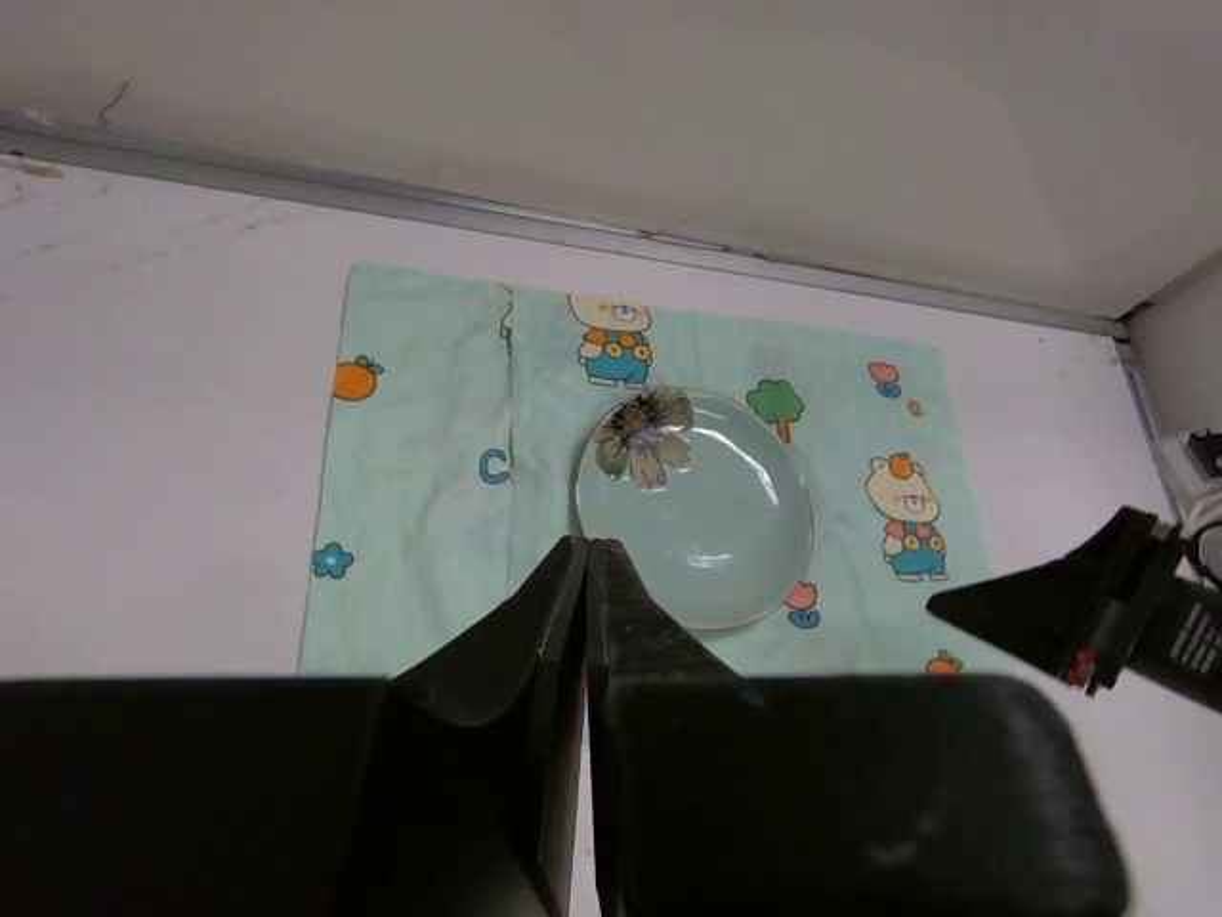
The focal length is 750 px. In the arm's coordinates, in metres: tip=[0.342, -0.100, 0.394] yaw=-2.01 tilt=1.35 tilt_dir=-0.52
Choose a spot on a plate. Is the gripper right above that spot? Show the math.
Plate: at (718, 539)
Spot straight below the gripper: (426, 738)
Error right in the image: about 0.210 m
Error up in the image: about 0.153 m
Image right, in the arm's axes = (cos(yaw), sin(yaw)) = (cos(-2.01), sin(-2.01)) = (-0.425, -0.905)
Image up, in the arm's axes = (-sin(yaw), cos(yaw)) = (0.905, -0.425)
Move = error right * image right + error up * image up = 0.210 * (-0.425, -0.905) + 0.153 * (0.905, -0.425) = (0.049, -0.255) m
Target = tip + move = (0.342, -0.100) + (0.049, -0.255) = (0.391, -0.355) m
Length of the move = sqrt(0.049^2 + (-0.255)^2) = 0.260 m
Lined up (within 0.02 m)? 0.260 >= 0.02, so no
